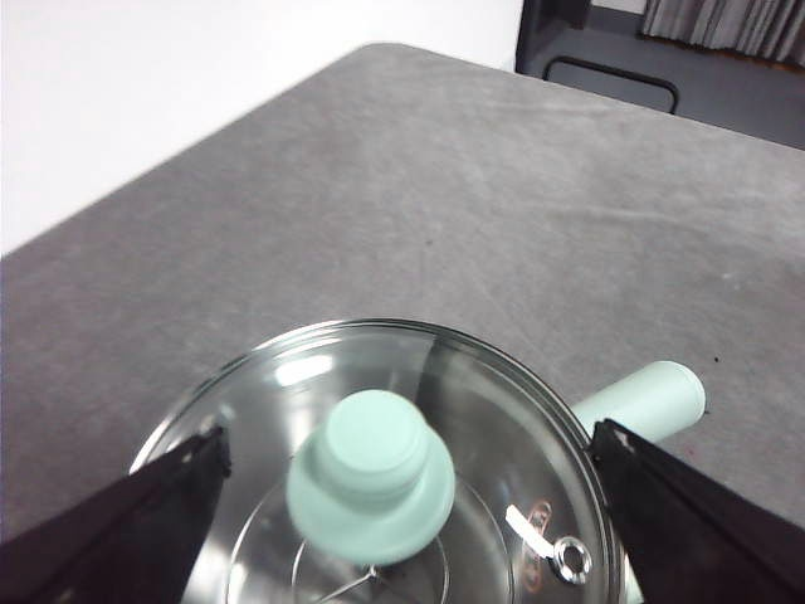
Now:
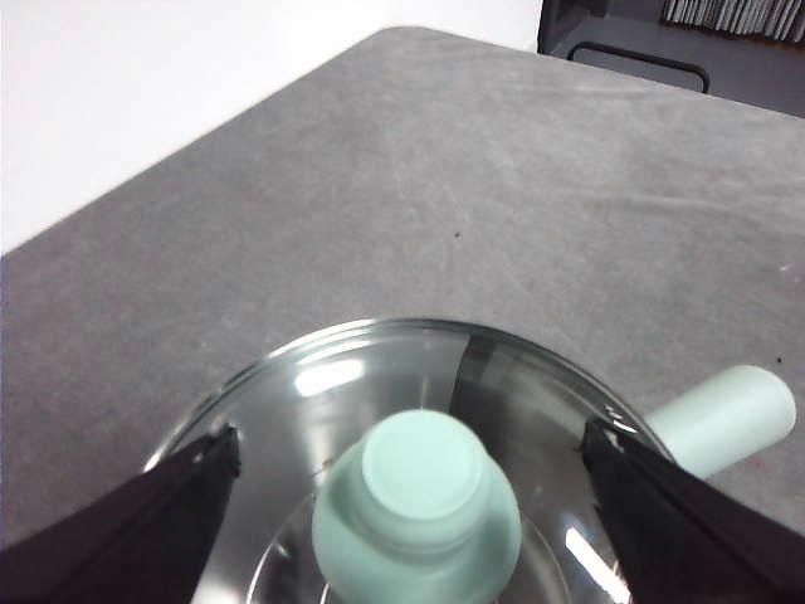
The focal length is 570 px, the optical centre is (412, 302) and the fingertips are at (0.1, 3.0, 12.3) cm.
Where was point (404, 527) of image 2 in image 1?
[359, 478]
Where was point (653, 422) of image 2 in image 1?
[582, 408]
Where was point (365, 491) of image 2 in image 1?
[329, 453]
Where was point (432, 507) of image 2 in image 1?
[380, 463]
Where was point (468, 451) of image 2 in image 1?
[409, 419]
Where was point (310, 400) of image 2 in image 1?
[288, 389]
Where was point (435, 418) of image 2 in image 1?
[385, 395]
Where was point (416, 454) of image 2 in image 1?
[369, 423]
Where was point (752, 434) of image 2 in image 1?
[666, 418]
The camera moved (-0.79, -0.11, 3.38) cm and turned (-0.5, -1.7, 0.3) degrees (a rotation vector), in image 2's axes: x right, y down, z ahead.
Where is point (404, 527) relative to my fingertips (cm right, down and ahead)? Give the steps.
Same point in image 1: (359, 478)
Lens distortion: small
Without the rotation = (359, 478) rotated by (0.5, 1.7, -0.3) degrees = (377, 472)
Shift in y = 472 − 527 = -55 px
Pixels from centre = 472 − 302 = 170 px
Depth = (focal length × move down − pixels from centre × move ahead) ÷ shift = (570 × (-0.11) − 170 × 3.38) ÷ (-55) = (-62.7 − 574.6) ÷ (-55) = -637.3 ÷ (-55) = 11.6 cm
Right of the camera = (x − centre x) × depth ÷ focal length = (404 − 412) × 11.6 ÷ 570 = -0.2 cm
Down from the camera = (y − centre y) × depth ÷ focal length = (527 − 302) × 11.6 ÷ 570 = 4.6 cm
From the fingertips = (right, down, depth) − fingertips = (-0.2, 4.6, 11.6) − (0.1, 3.0, 12.3) = (-0.3, 1.6, -0.7) cm
If I closed now, would that point be between the fingertips? maybe
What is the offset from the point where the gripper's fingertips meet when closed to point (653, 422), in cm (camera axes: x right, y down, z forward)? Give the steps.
Same point in image 1: (582, 408)
Lens distortion: small
Without the rotation = (582, 408) rotated by (0.5, 1.7, -0.3) degrees = (601, 403)
Shift in x = 601 − 653 = -52 px
Pixels from centre = 601 − 412 = 189 px
Depth = (focal length × move right − pixels from centre × move ahead) ÷ shift = (570 × (-0.79) − 189 × 3.38) ÷ (-52) = (-450.3 − 638.82) ÷ (-52) = -1089.12 ÷ (-52) = 20.9 cm
Right of the camera = (x − centre x) × depth ÷ focal length = (653 − 412) × 20.9 ÷ 570 = 8.8 cm
Down from the camera = (y − centre y) × depth ÷ focal length = (422 − 302) × 20.9 ÷ 570 = 4.4 cm
From the fingertips = (right, down, depth) − fingertips = (8.8, 4.4, 20.9) − (0.1, 3.0, 12.3) = (8.7, 1.4, 8.6) cm
If I closed now, would that point be between the fingertips? no
